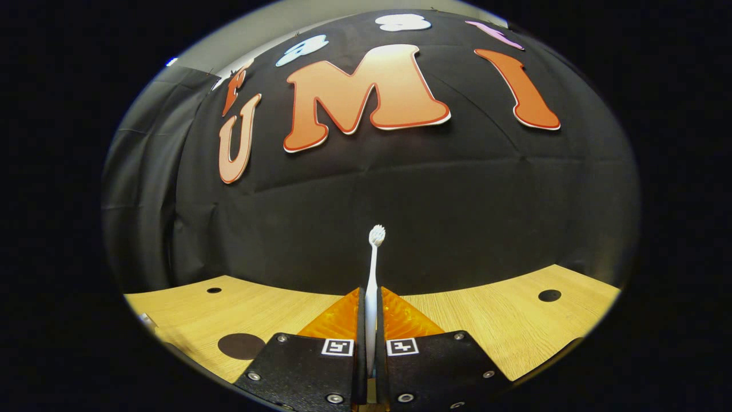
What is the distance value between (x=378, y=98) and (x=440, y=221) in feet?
0.961

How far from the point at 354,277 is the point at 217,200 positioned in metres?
0.547

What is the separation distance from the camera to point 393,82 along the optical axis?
0.922 ft

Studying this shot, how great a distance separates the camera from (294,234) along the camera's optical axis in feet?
1.310

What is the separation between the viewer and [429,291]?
1.137 ft

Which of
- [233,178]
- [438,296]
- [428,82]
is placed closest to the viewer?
[428,82]

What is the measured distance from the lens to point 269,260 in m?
0.434

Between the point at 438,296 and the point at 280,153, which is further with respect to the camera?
the point at 280,153

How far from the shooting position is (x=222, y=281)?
17.70 inches

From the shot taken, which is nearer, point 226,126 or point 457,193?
point 457,193

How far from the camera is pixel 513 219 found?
27.5cm

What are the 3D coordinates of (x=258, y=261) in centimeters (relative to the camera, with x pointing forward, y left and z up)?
(44.8, 32.1, -16.7)

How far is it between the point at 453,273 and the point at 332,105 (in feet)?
1.549

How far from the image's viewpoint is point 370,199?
34.1 centimetres

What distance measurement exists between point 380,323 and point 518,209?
13.69 inches

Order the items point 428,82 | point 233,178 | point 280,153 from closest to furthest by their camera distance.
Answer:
point 428,82 → point 280,153 → point 233,178

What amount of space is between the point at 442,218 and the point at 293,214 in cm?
31.4

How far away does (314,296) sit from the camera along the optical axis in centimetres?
40.0

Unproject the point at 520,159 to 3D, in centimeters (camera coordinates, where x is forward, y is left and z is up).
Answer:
(24.7, -29.3, 11.3)

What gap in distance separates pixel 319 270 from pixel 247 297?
0.797 feet

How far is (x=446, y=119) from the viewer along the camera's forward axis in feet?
0.891

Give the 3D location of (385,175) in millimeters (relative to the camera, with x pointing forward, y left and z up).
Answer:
(325, -32, 72)

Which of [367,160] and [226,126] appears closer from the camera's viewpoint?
[367,160]
